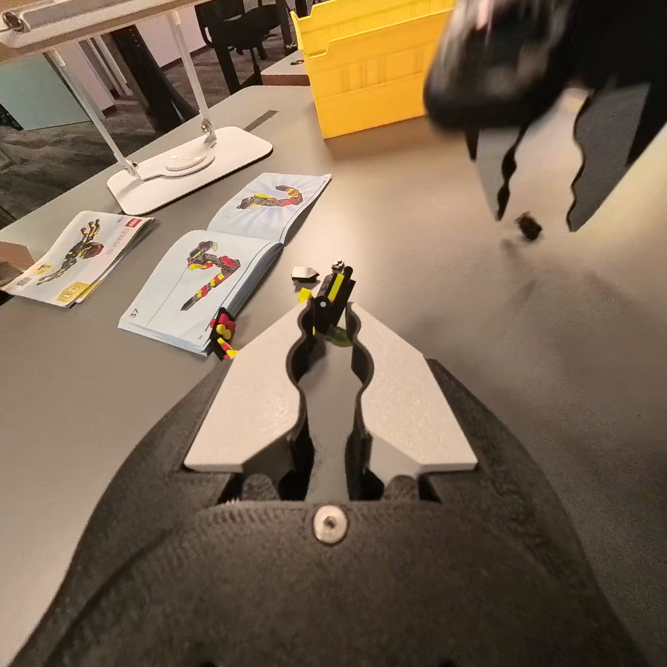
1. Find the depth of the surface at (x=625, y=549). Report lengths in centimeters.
12.7
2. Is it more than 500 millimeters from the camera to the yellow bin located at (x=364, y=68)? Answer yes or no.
No
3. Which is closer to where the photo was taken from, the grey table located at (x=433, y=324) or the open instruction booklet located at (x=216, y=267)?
grey table
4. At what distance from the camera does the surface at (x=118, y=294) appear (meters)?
0.276
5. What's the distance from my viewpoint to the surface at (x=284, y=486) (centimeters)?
16.0
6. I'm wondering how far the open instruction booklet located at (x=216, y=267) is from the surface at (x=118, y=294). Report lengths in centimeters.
10.7
